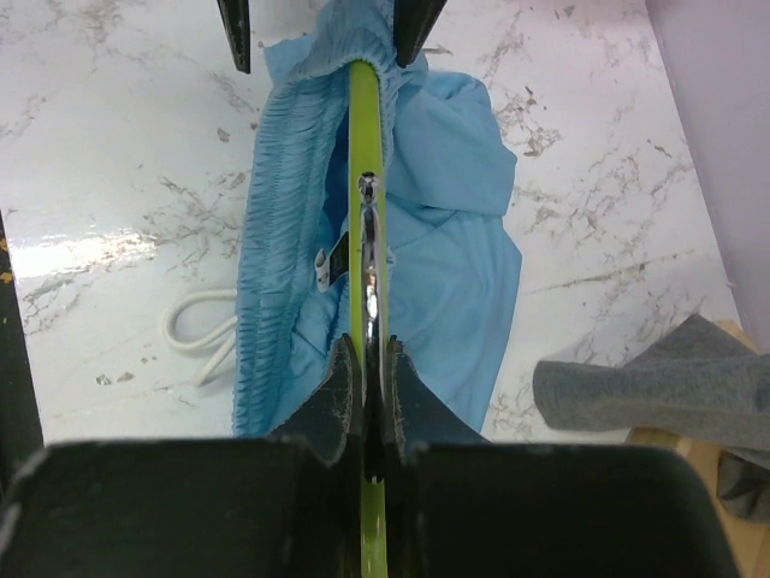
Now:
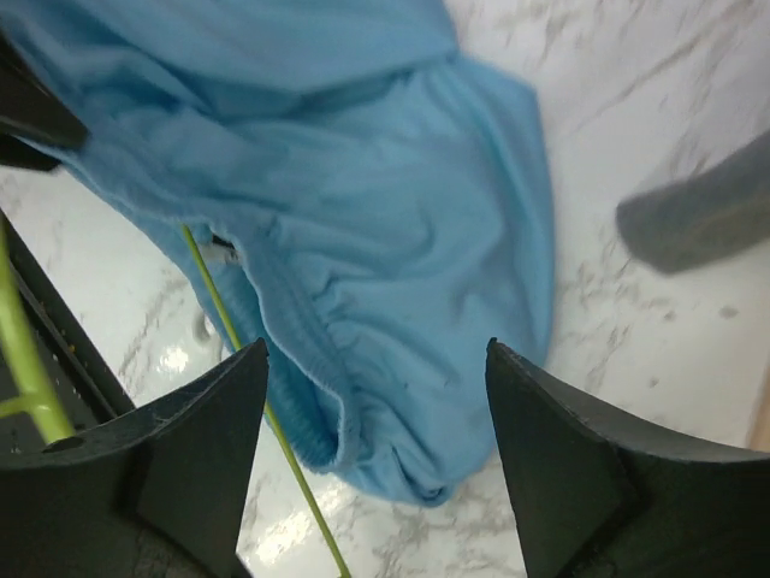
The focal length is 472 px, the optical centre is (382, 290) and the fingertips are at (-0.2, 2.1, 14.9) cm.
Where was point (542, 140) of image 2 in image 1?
[517, 289]
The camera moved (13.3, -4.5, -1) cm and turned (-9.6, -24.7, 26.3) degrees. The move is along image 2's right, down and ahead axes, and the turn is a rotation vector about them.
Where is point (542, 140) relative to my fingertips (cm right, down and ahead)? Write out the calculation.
Same point in image 1: (517, 289)
Lens distortion: small
Without the rotation = (517, 289) rotated by (9.6, 24.7, -26.3) degrees = (746, 66)
Disparity in x = 746 - 542 = 204 px
Pixels from centre = 746 - 382 = 364 px
Depth = (focal length · move right - pixels from centre · move ahead) / disparity = (472 · 13.3 - 364 · (-1)) / 204 = (6277.6 - (-364)) / 204 = 6641.6 / 204 = 32.6 cm
Right of the camera = (x - centre x) · depth / focal length = (542 - 382) · 32.6 / 472 = 11.1 cm
Down from the camera = (y - centre y) · depth / focal length = (140 - 290) · 32.6 / 472 = -10.4 cm
Offset = (right, down, depth) - fingertips = (11.1, -10.4, 32.6) - (-0.2, 2.1, 14.9) = (11.3, -12.5, 17.7) cm
Between the fingers? no
